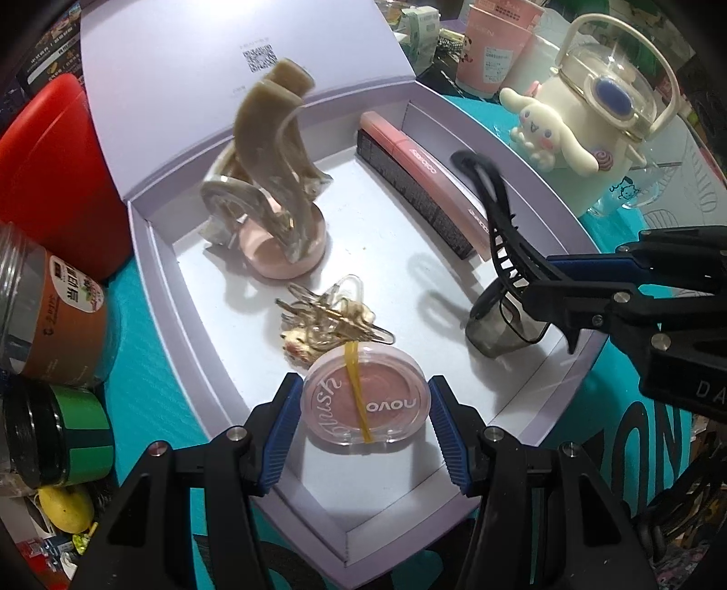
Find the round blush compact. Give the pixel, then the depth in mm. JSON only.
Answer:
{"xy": [365, 399], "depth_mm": 110}

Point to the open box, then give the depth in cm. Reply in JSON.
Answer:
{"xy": [154, 254], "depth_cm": 12.2}

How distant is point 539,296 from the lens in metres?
0.10

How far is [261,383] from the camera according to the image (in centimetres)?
14.0

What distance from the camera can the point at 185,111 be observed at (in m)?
0.11

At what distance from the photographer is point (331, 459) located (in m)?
0.13

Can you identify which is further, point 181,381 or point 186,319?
point 186,319

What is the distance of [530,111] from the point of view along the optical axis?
0.430ft

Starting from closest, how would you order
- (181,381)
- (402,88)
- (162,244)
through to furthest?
(181,381) → (162,244) → (402,88)

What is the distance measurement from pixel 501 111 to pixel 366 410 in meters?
0.35

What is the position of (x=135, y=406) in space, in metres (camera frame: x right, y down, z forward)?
(-0.149, 0.066, 0.129)

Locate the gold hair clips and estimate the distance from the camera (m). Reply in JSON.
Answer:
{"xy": [334, 324], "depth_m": 0.138}

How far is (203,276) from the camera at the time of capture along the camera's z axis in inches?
6.14

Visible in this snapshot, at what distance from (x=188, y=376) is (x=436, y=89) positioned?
0.39 metres

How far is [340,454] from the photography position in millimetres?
132

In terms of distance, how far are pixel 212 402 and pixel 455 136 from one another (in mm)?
227

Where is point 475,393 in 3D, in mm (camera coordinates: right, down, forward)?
(66, 50, 149)

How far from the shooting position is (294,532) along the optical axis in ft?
0.26

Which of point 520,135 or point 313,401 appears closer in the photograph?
point 313,401

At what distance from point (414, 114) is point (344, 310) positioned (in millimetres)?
175
